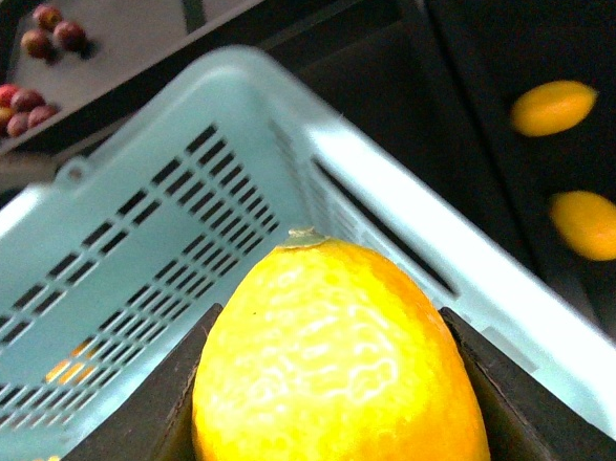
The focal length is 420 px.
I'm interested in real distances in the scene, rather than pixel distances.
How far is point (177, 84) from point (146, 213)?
94 millimetres

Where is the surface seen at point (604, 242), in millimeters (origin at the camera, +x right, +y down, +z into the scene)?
(290, 12, 412)

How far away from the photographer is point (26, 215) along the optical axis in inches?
8.98

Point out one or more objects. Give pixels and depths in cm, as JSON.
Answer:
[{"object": "basket", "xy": [381, 196], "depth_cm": 19.2}, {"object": "lemon", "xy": [334, 374], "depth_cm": 6.3}]

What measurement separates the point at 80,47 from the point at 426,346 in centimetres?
122.8

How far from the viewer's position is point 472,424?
71 mm

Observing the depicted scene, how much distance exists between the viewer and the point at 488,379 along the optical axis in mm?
73

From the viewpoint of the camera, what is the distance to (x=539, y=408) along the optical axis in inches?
2.63

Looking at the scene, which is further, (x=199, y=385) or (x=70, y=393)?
(x=70, y=393)

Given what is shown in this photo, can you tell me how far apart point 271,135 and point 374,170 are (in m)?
0.109

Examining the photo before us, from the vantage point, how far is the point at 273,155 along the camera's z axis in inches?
11.99

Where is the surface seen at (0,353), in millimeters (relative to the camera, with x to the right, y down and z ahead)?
(-211, 85, 279)

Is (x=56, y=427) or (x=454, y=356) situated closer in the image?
(x=454, y=356)

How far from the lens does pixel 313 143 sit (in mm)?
218

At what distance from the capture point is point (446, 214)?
18.3cm

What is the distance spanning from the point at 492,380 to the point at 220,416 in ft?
0.152

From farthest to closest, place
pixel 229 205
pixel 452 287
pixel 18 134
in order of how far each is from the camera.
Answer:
1. pixel 18 134
2. pixel 229 205
3. pixel 452 287

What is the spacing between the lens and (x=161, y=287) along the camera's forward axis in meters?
0.345
